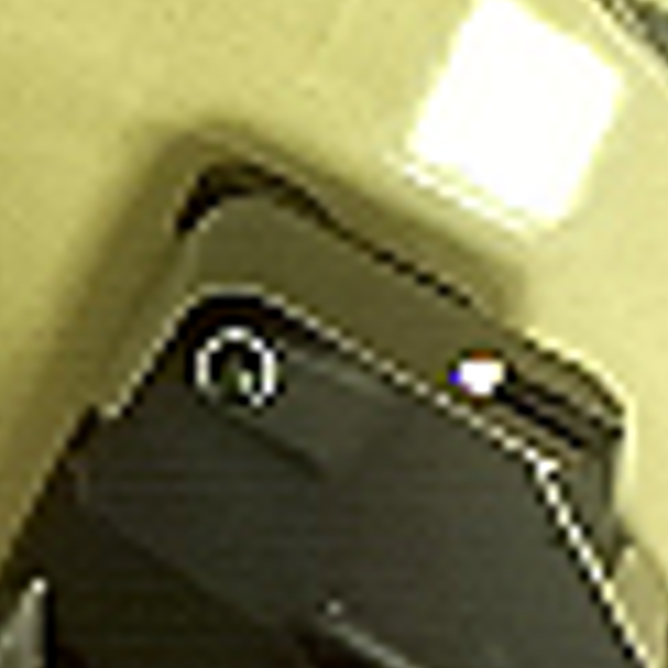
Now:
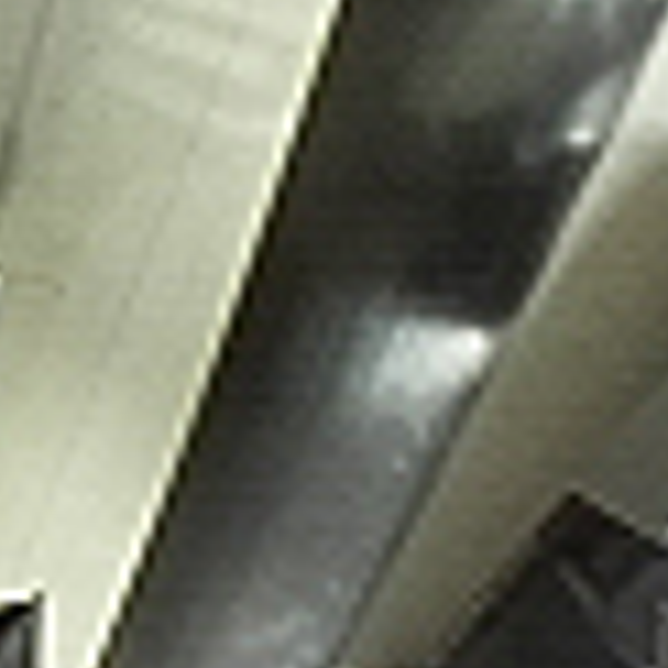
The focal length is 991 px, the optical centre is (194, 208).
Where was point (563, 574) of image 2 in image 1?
[66, 463]
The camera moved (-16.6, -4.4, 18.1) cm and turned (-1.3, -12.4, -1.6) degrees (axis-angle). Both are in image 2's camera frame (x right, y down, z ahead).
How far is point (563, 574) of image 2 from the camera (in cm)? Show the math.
Match in image 1: (66, 463)
Lens distortion: small
Corrected for the turn = (66, 463) rotated by (1.3, 12.4, 1.6) degrees = (275, 437)
Disparity in x = 275 - 563 = -288 px
Pixels from centre = 275 - 194 = 81 px
Depth = (focal length × move right - pixels from centre × move ahead) / disparity = (991 × (-16.6) - 81 × 18.1) / (-288) = (-16450.6 - 1466.1) / (-288) = -17916.7 / (-288) = 62.2 cm
